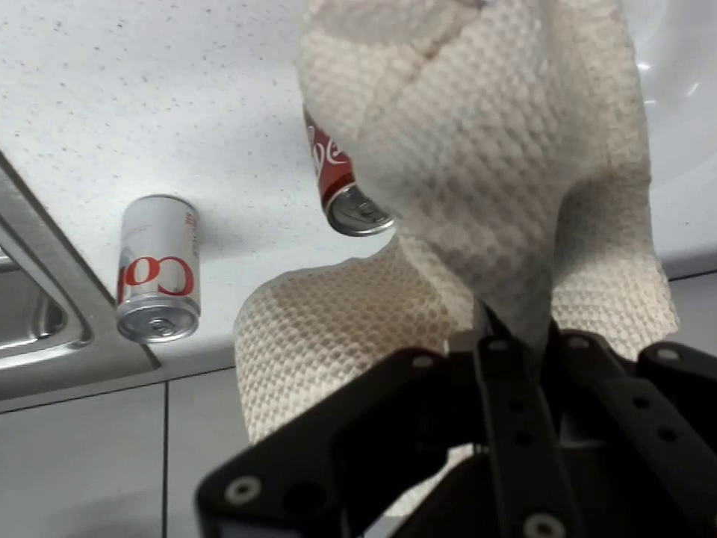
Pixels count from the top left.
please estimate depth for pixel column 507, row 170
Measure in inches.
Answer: about 4.9 in
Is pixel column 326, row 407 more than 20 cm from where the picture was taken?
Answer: no
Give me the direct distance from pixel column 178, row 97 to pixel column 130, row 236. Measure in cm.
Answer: about 11.6 cm
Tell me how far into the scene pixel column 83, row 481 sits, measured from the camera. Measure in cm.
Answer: about 63.9 cm
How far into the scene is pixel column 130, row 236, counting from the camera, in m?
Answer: about 0.429 m
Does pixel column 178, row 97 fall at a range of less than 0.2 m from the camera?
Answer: no
